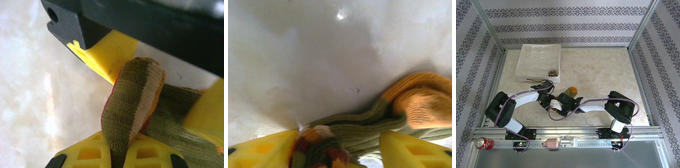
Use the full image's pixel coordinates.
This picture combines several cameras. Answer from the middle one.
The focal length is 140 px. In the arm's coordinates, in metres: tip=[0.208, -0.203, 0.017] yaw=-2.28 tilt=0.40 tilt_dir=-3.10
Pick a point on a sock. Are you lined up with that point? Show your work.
Sock: at (367, 122)
Where the gripper would land: (338, 135)
Error right in the image ≈ 0.019 m
Error up in the image ≈ 0.010 m
Image right, in the arm's axes = (cos(yaw), sin(yaw)) = (cos(-2.28), sin(-2.28)) = (-0.651, -0.759)
Image up, in the arm's axes = (-sin(yaw), cos(yaw)) = (0.759, -0.651)
Move = error right × image right + error up × image up = 0.019 × (-0.651, -0.759) + 0.010 × (0.759, -0.651) = (-0.005, -0.021) m
Target = tip + move = (0.208, -0.203) + (-0.005, -0.021) = (0.203, -0.224) m
Distance to move = √((-0.005)² + (-0.021)²) = 0.022 m
Lined up (within 0.02 m)? 0.022 ≥ 0.02, so no
